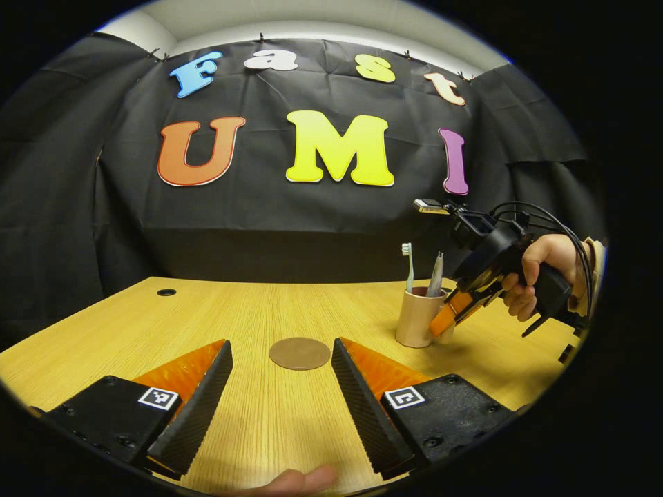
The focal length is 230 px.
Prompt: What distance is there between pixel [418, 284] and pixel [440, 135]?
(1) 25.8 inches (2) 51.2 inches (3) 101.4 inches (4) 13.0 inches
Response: 1

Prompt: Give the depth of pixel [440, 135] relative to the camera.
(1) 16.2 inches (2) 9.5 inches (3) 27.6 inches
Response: 3

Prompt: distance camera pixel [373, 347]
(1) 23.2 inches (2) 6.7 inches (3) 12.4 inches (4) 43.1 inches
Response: 3

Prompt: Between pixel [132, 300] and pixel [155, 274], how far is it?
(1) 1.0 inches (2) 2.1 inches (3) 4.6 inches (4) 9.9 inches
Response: 4

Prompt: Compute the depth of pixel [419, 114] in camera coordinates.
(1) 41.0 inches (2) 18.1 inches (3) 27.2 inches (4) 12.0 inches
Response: 3

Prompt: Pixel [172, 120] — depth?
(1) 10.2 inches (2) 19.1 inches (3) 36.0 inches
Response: 2

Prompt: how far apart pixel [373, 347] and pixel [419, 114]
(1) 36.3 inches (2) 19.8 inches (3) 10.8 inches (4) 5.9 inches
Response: 1

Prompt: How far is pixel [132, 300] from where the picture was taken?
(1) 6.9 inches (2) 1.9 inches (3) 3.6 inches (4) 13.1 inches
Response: 4

